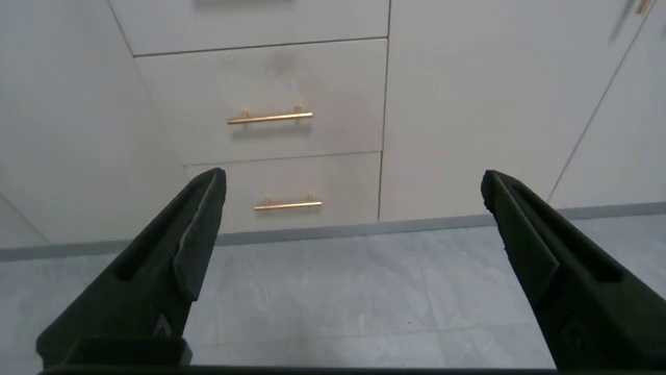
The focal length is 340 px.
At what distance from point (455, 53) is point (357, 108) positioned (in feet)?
0.670

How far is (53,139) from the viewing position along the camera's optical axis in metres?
0.691

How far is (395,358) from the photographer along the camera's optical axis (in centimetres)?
75.3

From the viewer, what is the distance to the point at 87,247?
39.80 inches

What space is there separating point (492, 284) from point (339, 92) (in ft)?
1.998

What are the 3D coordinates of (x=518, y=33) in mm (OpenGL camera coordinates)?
(331, 269, -597)

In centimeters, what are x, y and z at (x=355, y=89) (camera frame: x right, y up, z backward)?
(4.6, 18.6, -65.3)

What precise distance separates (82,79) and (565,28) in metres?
0.863

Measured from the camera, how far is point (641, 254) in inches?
35.24

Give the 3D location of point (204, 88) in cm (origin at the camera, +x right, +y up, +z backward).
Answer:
(-23.6, 18.2, -63.0)

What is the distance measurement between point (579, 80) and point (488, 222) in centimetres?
42.6

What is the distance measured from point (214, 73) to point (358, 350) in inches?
25.85

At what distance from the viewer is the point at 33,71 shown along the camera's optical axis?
59.0cm

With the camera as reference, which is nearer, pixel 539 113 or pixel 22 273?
pixel 539 113

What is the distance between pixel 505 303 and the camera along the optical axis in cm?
81.6

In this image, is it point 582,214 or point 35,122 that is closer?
point 35,122

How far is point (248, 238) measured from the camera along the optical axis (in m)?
0.973

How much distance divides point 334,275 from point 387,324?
18.0 cm

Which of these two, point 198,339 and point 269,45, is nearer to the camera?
point 269,45

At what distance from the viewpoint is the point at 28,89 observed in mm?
613

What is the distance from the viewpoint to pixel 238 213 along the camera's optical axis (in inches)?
34.44
